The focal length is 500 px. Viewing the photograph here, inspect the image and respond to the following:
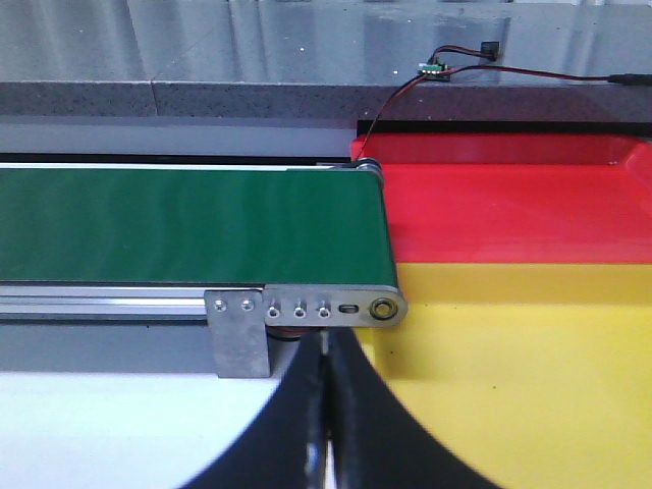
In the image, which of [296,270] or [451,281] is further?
[451,281]

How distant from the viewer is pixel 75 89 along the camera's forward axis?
53.6 cm

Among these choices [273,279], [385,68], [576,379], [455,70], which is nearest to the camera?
[273,279]

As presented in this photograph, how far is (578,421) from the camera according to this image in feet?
0.941

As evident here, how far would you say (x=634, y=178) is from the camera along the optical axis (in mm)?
545

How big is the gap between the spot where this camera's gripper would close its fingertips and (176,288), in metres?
0.190

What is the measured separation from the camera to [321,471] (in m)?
0.065

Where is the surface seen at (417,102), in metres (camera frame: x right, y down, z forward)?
(0.100, -0.139, 0.535)

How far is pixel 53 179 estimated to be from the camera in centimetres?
39.8

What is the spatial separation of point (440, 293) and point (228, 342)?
0.162m

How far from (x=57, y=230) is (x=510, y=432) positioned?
12.05 inches

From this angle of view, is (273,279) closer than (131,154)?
Yes

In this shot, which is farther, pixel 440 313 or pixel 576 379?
pixel 440 313

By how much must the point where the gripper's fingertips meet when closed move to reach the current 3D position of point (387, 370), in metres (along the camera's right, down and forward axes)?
(0.038, 0.056, 0.205)

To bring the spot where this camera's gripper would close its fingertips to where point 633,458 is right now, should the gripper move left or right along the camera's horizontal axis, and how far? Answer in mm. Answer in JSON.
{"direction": "right", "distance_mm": 161}

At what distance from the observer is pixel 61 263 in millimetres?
303

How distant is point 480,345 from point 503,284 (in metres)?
0.056

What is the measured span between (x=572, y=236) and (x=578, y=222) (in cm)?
2.9

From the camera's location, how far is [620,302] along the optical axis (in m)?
0.369

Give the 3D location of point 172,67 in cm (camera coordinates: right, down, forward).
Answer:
(-17.1, -18.8, 57.5)

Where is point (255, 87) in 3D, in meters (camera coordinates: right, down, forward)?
(-0.071, -0.154, 0.530)

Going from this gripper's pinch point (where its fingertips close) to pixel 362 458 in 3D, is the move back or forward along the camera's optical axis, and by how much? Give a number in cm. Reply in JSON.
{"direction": "back", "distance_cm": 5.0}

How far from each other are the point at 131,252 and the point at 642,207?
1.544 feet

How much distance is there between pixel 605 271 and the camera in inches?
14.31

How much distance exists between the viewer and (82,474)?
0.264 meters

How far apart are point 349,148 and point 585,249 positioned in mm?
271

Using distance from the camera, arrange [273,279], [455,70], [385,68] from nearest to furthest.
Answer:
[273,279] → [455,70] → [385,68]
